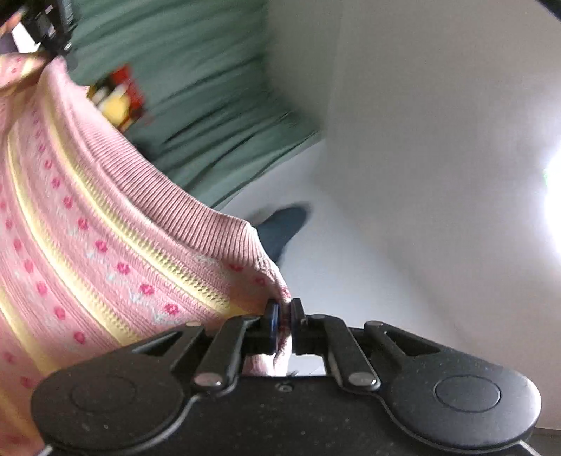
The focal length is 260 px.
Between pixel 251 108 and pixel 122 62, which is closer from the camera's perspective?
pixel 122 62

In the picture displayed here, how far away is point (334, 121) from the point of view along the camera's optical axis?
1.527m

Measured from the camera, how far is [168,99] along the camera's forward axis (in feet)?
4.431

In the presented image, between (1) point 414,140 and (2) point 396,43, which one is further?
(1) point 414,140

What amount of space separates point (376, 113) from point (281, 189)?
896mm

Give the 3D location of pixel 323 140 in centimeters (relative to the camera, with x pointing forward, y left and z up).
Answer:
(170.1, -29.1, 59.6)

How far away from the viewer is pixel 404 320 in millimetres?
1626

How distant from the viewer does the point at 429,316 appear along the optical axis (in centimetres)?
163.5

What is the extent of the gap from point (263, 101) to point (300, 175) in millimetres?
631

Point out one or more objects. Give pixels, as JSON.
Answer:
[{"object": "pink knitted sweater", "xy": [105, 225]}]

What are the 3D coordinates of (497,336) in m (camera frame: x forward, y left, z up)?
(1.236, -1.522, -0.733)

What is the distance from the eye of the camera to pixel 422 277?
1.644 m

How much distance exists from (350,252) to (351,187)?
46.4 centimetres

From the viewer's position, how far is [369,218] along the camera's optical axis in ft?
5.837

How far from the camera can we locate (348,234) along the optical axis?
1875 millimetres

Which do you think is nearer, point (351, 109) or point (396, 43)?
point (396, 43)

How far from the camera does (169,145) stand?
5.257 feet

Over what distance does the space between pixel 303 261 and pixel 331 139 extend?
0.854 m
